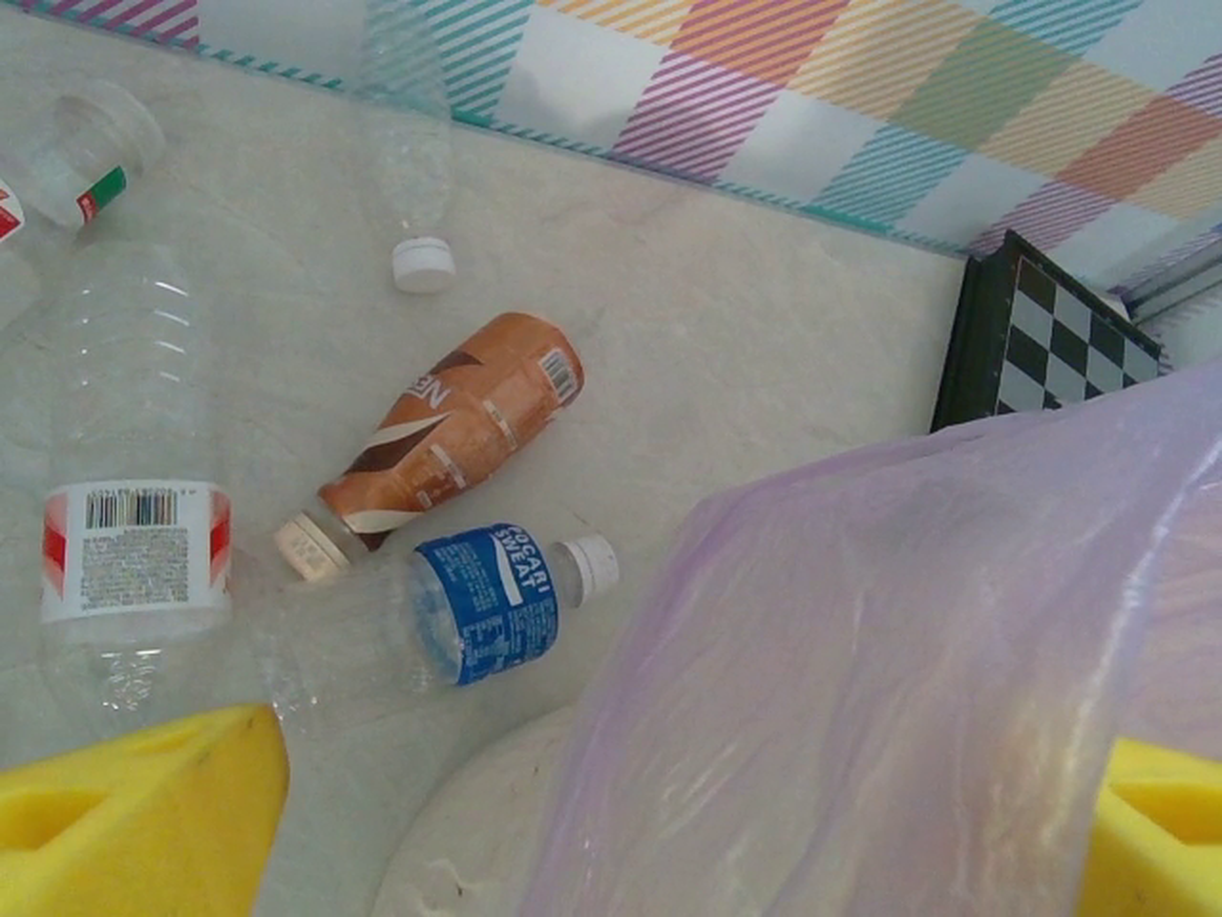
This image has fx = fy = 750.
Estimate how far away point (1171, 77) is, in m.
0.514
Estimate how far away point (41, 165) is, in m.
0.323
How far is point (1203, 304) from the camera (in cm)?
72.6
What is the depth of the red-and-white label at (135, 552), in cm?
27.5
